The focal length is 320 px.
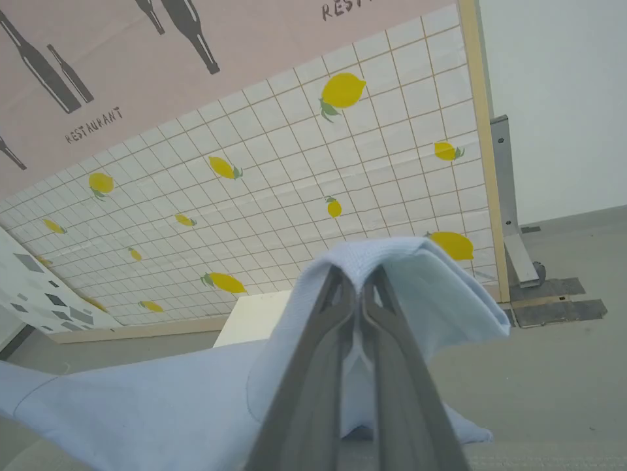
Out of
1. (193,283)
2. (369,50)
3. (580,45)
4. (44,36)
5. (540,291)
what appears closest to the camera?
(369,50)

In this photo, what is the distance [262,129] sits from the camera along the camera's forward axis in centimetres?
58.3

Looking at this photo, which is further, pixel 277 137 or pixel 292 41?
pixel 277 137

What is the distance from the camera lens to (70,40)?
563 millimetres

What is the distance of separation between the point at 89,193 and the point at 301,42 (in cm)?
62.7

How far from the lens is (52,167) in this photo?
76.9cm

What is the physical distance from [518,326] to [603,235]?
0.332 m

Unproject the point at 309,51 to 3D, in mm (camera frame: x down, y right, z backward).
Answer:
(-276, -5, -481)

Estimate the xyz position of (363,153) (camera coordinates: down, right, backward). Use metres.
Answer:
(-0.144, 0.090, -0.560)

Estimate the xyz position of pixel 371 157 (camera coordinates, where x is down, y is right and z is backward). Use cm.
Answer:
(-13.8, 10.5, -56.1)

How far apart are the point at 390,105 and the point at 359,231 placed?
10.35 inches

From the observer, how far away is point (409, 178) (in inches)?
22.28

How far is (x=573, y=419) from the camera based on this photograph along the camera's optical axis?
19.33 inches

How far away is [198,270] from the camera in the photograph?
895 millimetres

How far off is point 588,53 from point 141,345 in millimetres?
1509

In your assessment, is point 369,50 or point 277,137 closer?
point 369,50

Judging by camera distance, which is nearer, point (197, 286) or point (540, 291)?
point (540, 291)

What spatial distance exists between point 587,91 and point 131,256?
113.2 cm

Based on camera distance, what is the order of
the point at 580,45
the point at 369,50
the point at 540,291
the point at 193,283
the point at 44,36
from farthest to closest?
the point at 193,283
the point at 540,291
the point at 44,36
the point at 580,45
the point at 369,50

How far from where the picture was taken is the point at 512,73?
0.572 meters

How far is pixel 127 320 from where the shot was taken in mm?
1181

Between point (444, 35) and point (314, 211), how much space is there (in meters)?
0.379

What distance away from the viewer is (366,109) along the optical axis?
20.18 inches
